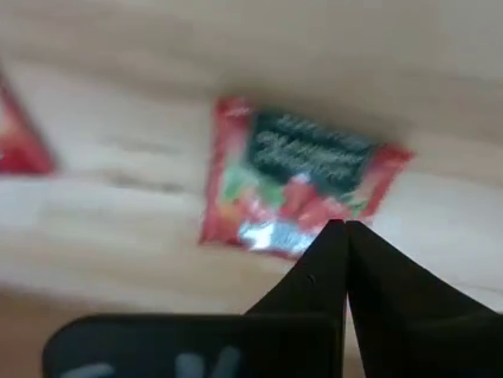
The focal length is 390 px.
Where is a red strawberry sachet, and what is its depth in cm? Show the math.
Position in the image: (302, 174)
Opposite edges: (211, 168), (383, 197)
Apparent span = sqrt((383 - 211)^2 + (197 - 168)^2) = 174 px
True span: about 6.4 cm
Distance = focal length * true span / apparent span = 390 * 6.4 / 174 = 14.3 cm
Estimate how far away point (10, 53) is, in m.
0.119
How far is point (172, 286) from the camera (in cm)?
20.3
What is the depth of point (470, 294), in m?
0.184
